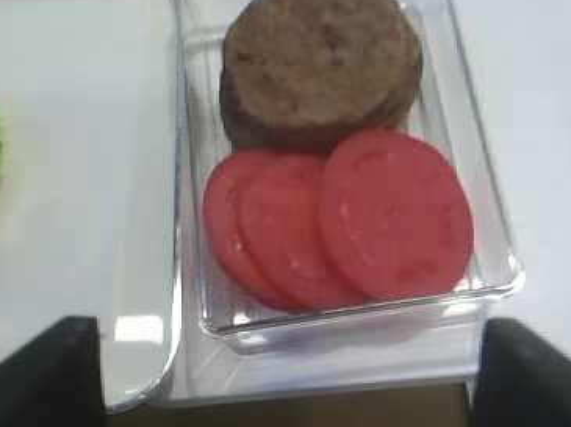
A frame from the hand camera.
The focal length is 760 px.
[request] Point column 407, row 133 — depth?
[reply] 37.3cm
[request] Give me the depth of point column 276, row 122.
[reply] 34.7cm
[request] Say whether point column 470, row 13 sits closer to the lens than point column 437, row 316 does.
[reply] no
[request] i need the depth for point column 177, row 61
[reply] 39.0cm
